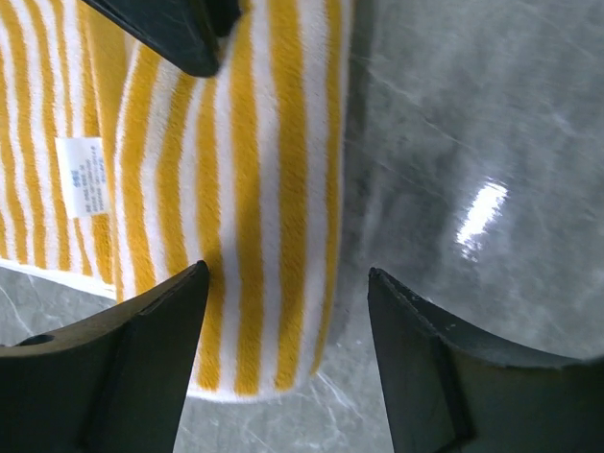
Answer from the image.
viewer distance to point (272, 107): 133 millimeters.
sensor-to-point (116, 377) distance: 78 millimeters.
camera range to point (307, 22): 128 millimeters.
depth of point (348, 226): 177 millimeters.
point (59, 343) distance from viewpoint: 72 millimeters.
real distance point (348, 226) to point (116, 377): 120 millimeters.
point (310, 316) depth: 152 millimeters.
